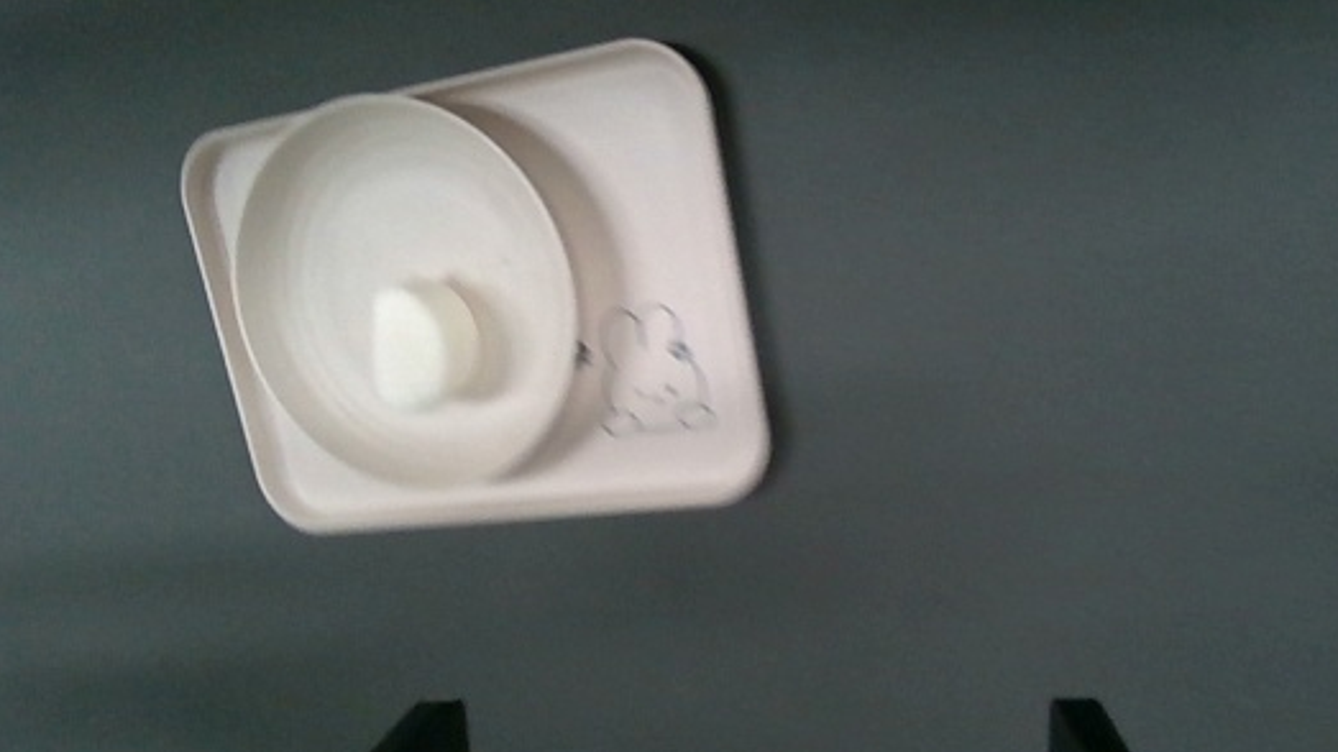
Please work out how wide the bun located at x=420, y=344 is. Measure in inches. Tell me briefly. Width-wise, the bun located at x=420, y=344 comes in at 2.0 in.
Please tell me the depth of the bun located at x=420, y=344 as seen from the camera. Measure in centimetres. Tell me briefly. The range from the camera to the bun located at x=420, y=344 is 46.4 cm.
